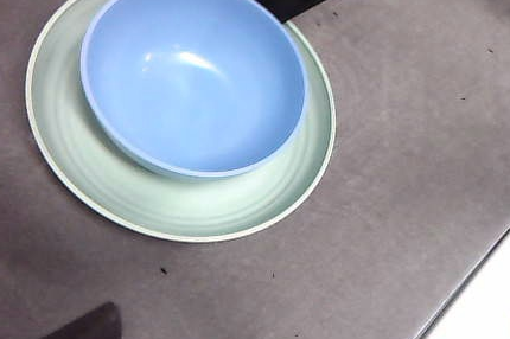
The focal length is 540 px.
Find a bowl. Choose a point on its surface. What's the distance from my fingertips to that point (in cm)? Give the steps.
Where the fingertips would meet: at (326, 314), depth ≈ 12.3 cm
Bowl: at (196, 78), depth ≈ 41.5 cm
Forward = object depth − fingertip depth = 41.5 − 12.3 = 29.2 cm
Right of the fingertips ≈ -9.8 cm
Down from the fingertips ≈ -11.2 cm
Total distance = √(forward² + right² + down²) = √(29.2² + (-9.8)² + (-11.2)²) = 32.8 cm
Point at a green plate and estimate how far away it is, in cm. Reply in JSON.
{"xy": [155, 205], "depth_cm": 36.9}
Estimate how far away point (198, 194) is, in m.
0.38
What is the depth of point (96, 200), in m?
0.36
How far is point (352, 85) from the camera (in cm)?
47.9
